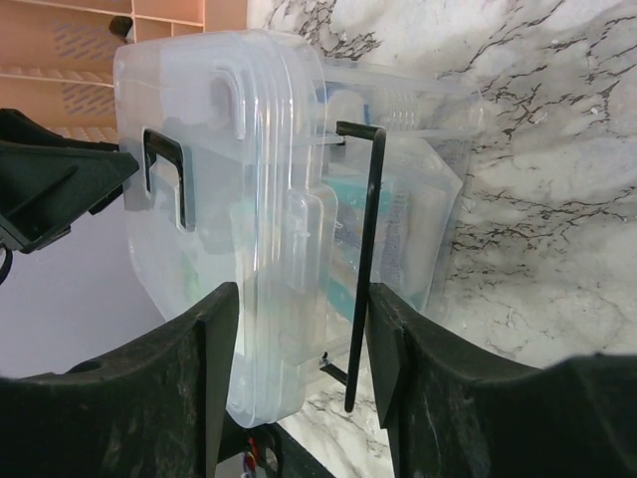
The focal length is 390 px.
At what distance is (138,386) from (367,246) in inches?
3.56

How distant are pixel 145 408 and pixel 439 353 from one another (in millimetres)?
56

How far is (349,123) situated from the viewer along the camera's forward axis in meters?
0.140

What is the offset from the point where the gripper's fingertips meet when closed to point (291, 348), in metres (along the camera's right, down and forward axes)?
(-0.005, 0.024, 0.005)

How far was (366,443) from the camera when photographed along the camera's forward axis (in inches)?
13.01

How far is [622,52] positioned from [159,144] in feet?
0.687

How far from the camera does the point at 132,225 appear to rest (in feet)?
0.964

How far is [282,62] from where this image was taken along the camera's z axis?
0.125 meters

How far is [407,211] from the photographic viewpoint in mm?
227

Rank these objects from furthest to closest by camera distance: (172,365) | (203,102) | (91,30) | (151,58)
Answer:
(91,30) → (151,58) → (203,102) → (172,365)

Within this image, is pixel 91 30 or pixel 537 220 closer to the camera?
pixel 537 220

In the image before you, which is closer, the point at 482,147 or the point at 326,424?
the point at 482,147

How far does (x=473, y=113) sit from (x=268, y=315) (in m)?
0.147

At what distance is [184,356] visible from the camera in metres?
0.084

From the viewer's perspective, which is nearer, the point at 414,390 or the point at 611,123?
the point at 414,390

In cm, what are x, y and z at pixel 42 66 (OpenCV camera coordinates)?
(-38.5, -24.1, 53.5)

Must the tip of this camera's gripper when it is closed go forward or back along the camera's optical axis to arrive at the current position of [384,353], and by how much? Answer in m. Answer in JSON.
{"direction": "back", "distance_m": 0.043}

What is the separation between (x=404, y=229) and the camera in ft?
0.746

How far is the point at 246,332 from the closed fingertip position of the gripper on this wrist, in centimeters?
3.1

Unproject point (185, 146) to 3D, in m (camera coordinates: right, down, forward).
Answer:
(-0.061, -0.043, 0.178)

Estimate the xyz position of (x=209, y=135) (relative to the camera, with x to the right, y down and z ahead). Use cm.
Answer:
(-4.4, -4.1, 15.4)

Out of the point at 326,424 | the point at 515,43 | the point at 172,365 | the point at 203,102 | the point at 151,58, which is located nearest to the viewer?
the point at 172,365

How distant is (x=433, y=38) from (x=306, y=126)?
13.1 centimetres

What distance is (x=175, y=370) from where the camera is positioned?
7.8 centimetres

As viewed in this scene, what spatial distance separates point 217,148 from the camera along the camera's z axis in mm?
150

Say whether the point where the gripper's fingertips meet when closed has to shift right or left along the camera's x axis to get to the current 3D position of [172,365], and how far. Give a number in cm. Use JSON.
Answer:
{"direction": "left", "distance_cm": 2.2}

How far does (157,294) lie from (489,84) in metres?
0.244
